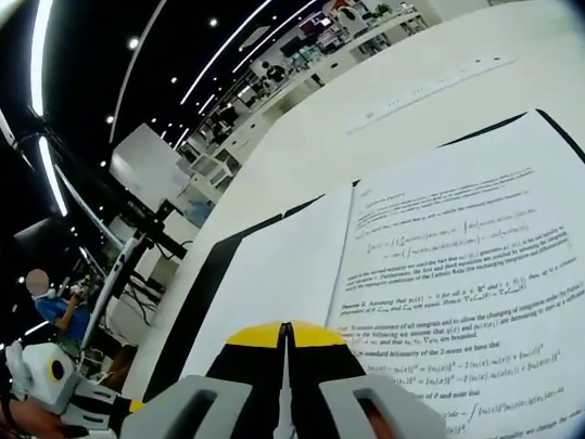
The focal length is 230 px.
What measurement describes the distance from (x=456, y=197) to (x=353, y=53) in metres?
2.271

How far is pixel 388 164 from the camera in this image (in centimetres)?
20.6

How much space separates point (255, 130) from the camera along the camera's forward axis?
2.425m

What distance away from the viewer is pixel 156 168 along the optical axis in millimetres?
3766

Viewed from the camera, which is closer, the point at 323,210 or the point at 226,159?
the point at 323,210

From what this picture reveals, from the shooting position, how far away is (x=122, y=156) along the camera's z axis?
3425 millimetres

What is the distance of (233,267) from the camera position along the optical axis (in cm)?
28.6

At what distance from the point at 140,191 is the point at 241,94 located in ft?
10.632

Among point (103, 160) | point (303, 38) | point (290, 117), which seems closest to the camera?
point (290, 117)

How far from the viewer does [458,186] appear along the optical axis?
0.121 m

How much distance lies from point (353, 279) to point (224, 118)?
530.3cm

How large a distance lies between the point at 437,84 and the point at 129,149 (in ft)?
16.107

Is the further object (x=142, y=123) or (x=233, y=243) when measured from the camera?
(x=142, y=123)

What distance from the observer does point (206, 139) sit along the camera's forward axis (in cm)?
496.9

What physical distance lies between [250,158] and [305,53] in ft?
16.480

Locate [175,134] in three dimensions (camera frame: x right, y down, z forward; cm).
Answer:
(-287.0, -211.9, 488.1)

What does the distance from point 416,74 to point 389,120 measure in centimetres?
16.3

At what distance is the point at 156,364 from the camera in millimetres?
257

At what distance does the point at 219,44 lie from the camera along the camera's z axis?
379.9cm

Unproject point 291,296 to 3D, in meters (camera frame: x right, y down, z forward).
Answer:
(0.000, 0.060, 0.173)

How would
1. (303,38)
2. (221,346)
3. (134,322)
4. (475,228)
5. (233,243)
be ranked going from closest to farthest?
(475,228)
(221,346)
(233,243)
(134,322)
(303,38)

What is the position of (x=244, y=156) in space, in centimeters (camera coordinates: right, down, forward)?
(-58.4, -78.1, 272.6)

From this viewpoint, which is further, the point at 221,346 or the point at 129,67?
the point at 129,67
